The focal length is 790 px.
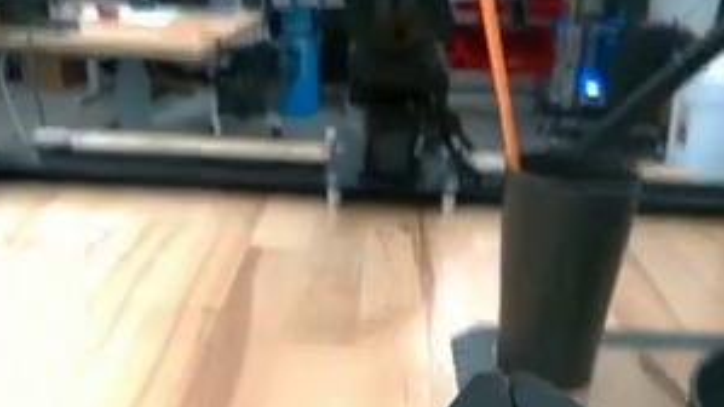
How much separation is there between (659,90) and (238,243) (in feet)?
1.323

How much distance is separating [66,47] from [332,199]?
137.0 centimetres

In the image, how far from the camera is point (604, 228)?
40.7cm

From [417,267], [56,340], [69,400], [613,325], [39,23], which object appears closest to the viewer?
[69,400]

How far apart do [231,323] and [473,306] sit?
0.552 feet

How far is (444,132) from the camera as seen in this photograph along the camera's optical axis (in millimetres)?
768

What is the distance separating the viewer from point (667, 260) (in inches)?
25.63

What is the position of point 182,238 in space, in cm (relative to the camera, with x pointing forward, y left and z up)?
(65.3, 14.3, -3.0)

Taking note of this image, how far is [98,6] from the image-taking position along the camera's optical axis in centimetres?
230.0

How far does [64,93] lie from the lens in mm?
3781

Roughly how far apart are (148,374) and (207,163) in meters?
0.364

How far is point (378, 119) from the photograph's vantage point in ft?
2.436

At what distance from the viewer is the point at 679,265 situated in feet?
2.103

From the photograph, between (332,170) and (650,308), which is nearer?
(650,308)

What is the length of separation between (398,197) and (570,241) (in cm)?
34.7

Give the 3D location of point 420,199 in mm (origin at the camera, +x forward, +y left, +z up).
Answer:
(749, -57, 2)

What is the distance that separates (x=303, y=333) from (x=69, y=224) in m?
0.267

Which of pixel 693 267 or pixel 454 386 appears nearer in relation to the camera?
pixel 454 386

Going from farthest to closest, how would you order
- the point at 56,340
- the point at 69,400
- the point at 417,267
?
the point at 417,267 → the point at 56,340 → the point at 69,400

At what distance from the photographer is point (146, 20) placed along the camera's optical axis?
7.110 feet

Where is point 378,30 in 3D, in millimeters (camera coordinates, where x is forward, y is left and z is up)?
(555, -14, 118)

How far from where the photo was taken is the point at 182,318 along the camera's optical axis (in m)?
0.523

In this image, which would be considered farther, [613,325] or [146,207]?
[146,207]
